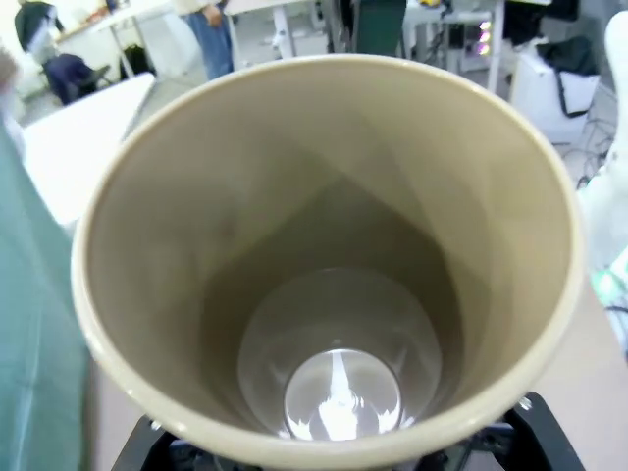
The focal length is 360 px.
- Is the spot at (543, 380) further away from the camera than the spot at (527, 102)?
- No.
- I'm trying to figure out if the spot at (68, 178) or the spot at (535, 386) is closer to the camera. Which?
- The spot at (535, 386).
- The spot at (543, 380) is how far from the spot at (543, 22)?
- ~2.49 m.
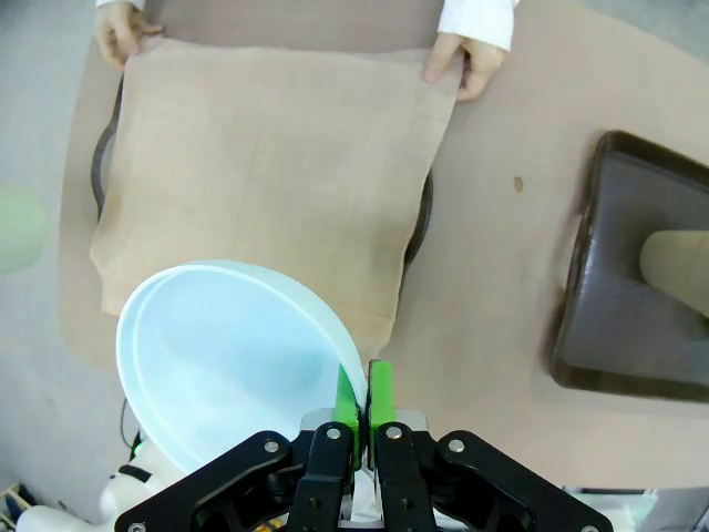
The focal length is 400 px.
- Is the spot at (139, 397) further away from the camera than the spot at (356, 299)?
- No.
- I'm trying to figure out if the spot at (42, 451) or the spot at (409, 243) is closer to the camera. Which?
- The spot at (409, 243).
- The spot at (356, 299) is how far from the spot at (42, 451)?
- ~2.68 m.
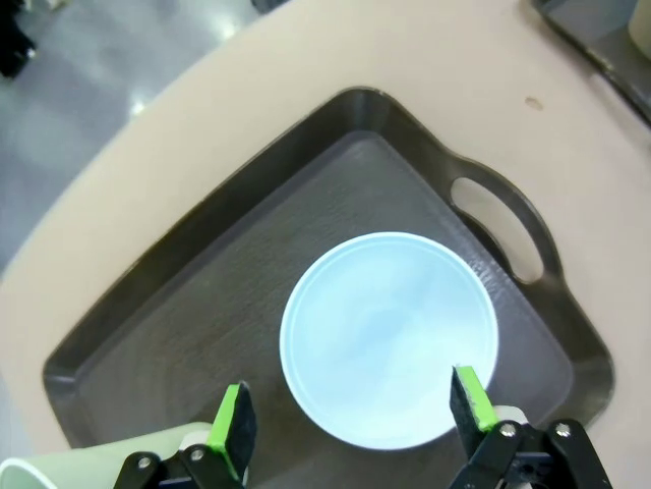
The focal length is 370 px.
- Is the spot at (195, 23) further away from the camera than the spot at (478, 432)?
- Yes.
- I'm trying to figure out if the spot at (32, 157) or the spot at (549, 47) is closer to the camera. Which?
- The spot at (549, 47).
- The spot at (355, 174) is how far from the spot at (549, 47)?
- ~0.22 m.
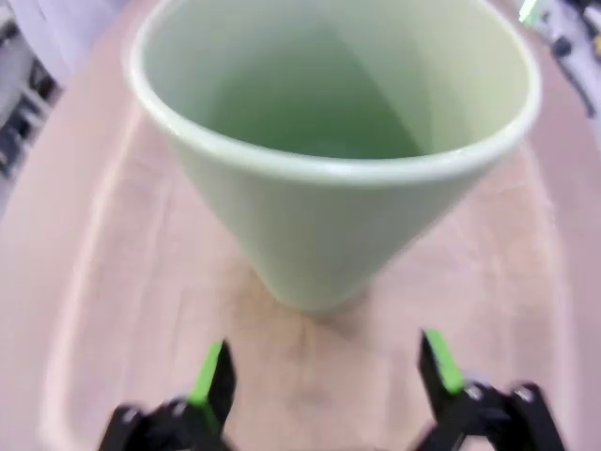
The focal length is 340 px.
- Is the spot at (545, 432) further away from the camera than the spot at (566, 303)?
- No.
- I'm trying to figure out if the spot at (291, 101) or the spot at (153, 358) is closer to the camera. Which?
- The spot at (291, 101).
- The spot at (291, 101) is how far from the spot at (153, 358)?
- ~0.16 m.
